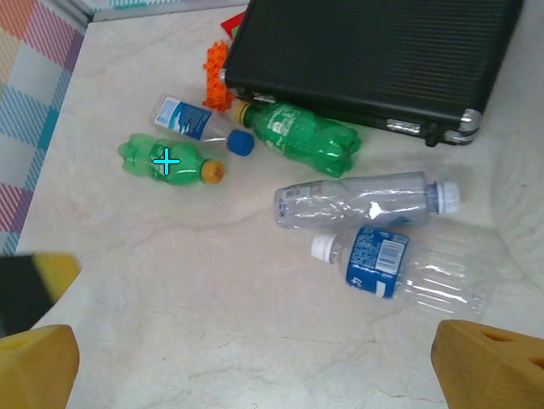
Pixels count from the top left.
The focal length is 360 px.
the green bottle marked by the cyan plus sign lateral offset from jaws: Left by 0.110 m
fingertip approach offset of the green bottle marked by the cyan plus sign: 0.376 m
